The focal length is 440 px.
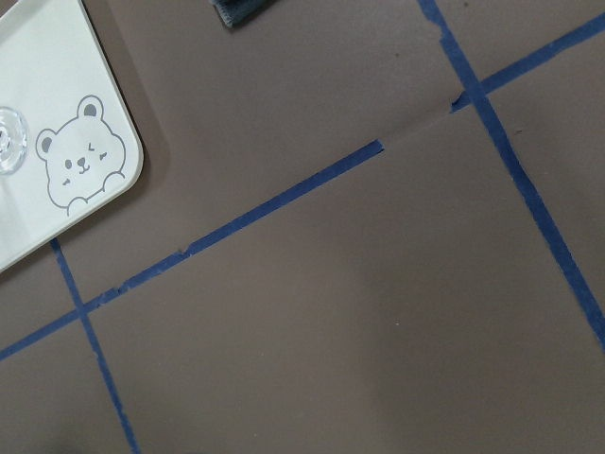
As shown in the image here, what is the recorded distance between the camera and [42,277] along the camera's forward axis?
1.447ft

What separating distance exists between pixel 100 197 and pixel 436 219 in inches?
11.90

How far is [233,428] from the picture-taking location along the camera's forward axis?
0.372 metres

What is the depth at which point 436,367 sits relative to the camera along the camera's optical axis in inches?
12.40

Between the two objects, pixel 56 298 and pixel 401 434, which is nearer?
pixel 401 434

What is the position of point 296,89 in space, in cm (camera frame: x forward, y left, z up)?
(34.5, 0.6, 10.7)

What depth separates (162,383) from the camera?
39.5 cm

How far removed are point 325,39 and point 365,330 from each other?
225mm

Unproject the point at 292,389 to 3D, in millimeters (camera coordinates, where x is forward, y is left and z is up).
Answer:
(353, 9, -132)

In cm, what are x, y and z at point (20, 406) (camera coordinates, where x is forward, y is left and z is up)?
(45.6, 29.7, -19.0)

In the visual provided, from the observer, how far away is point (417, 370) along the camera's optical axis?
320mm

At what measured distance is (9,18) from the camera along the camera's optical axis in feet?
1.435

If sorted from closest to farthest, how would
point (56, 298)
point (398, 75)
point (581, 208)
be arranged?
point (581, 208) < point (398, 75) < point (56, 298)

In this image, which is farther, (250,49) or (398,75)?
(250,49)

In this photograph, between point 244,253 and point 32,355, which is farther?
point 32,355

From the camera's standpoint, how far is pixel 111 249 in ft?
1.346

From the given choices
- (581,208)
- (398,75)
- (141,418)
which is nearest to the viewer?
(581,208)

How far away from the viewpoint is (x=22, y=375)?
0.454 m

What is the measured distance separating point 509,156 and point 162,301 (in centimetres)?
30.6

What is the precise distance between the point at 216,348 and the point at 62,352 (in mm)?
176

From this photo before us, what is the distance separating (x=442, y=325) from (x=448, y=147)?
0.127 metres

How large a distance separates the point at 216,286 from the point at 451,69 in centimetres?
25.0

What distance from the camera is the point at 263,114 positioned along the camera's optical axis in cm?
35.5
